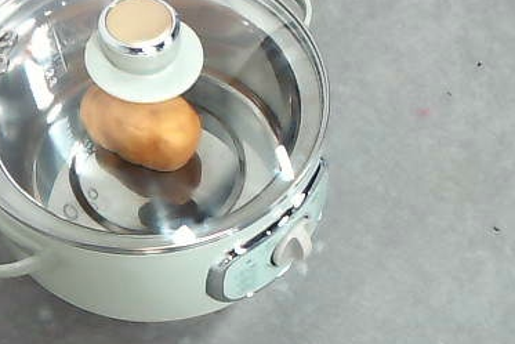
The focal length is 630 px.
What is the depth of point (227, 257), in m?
0.39
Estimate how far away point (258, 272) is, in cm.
42.5
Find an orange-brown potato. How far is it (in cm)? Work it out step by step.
Pixel: (142, 129)
Opposite edges: (83, 123), (198, 138)
Size in pixels = sqrt((198 - 83)^2 + (138 - 123)^2) = 116 px
True size: about 8.6 cm
Depth = focal length * true size / size in pixels = 630 * 8.6 / 116 = 46.7 cm
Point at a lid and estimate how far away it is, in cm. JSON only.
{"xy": [42, 68], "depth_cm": 44.2}
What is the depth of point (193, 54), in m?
0.39
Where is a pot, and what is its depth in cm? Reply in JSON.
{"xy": [122, 264], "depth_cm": 37.1}
